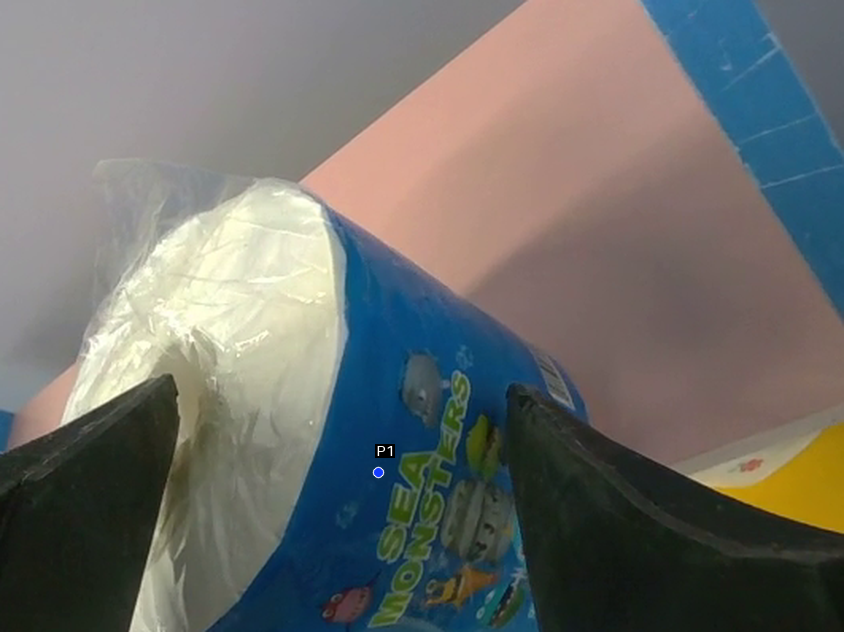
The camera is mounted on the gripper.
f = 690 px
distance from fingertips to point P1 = 1.0 inches
